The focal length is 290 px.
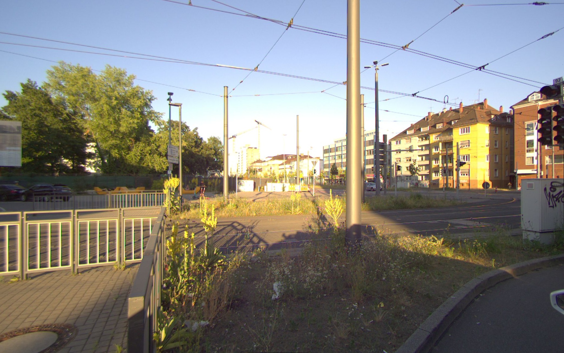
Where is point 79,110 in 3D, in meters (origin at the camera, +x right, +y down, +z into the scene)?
(-39.28, -12.53, 55.40)

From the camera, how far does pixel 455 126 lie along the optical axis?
7174 cm

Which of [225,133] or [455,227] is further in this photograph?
[225,133]

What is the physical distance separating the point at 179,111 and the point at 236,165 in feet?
43.9

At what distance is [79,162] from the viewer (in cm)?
5696

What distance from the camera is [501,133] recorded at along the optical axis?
70613 mm

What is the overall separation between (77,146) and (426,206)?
5825cm

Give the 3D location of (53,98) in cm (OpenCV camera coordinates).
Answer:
(-4577, -1523, 5736)

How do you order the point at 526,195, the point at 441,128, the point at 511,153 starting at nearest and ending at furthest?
the point at 526,195, the point at 511,153, the point at 441,128

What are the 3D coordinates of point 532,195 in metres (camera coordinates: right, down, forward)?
(5.29, 0.35, 6.17)

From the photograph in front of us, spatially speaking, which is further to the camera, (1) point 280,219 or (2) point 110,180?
(2) point 110,180

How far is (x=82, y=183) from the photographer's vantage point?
40.0 m

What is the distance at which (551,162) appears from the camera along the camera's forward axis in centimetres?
5536

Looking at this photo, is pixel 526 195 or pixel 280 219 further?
pixel 280 219

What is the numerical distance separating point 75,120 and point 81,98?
10.8 m

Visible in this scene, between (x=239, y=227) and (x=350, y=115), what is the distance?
5.04m

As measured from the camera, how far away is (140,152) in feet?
185

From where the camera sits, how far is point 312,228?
340 inches

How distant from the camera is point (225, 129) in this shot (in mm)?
15832

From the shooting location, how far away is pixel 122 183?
4358 centimetres

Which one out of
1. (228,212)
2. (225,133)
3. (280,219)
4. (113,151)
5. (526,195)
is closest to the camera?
(526,195)

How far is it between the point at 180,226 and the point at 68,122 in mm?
55861

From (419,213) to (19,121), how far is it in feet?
171
